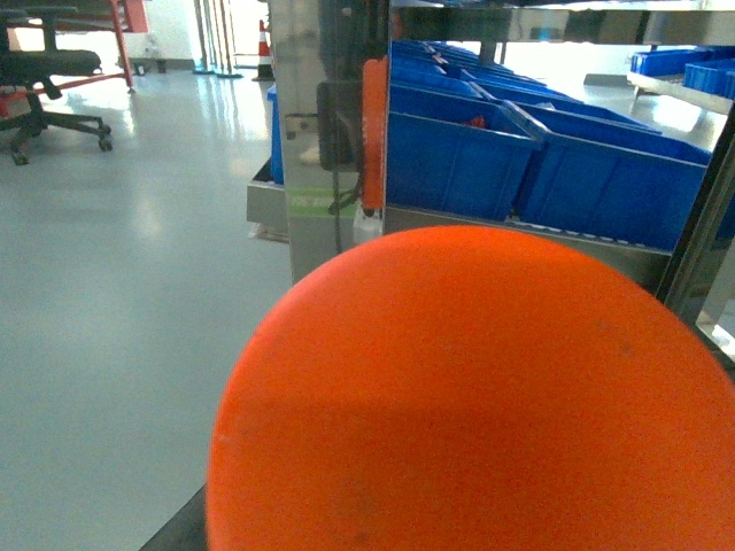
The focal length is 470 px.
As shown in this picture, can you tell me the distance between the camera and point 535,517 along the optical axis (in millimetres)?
58

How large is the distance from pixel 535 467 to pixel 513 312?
23mm

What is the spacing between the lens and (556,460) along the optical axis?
62mm

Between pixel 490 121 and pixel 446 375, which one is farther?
pixel 490 121

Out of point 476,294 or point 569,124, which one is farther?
point 569,124

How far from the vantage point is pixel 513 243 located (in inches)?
3.29

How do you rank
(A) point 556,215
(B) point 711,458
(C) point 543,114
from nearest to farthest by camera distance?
(B) point 711,458 → (A) point 556,215 → (C) point 543,114

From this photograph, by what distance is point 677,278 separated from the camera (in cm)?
82.0

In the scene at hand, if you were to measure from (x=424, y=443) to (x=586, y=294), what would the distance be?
37 millimetres

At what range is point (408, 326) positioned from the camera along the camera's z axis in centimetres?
7.2

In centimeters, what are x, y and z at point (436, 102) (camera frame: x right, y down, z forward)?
(14.4, -42.9, 107.5)

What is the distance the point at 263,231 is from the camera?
85.2 centimetres

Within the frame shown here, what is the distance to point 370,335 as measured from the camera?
0.235ft

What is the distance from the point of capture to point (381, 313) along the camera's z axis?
0.074 metres

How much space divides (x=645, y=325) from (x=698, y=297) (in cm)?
87.0

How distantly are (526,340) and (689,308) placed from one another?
89.8 centimetres

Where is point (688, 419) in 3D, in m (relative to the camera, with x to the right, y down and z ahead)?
(0.045, 0.019, 0.065)

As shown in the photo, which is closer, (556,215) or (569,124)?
(556,215)

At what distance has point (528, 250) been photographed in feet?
0.270

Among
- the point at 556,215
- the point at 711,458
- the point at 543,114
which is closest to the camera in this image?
the point at 711,458

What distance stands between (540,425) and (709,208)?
88.1 cm

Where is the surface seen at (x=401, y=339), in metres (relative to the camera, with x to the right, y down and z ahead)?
(0.004, 0.008, 0.071)
